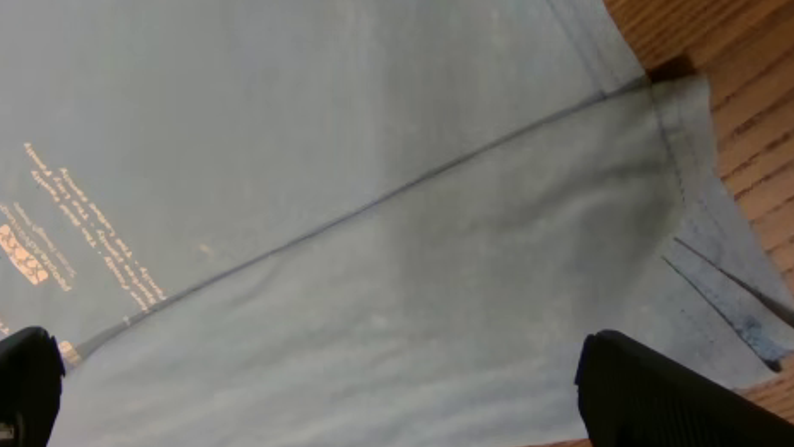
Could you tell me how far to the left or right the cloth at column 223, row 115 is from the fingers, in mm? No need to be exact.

Left 44 mm.

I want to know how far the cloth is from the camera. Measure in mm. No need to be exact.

250 mm.

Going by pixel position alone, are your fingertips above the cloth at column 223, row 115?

No.

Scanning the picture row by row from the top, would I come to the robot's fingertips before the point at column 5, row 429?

Yes.

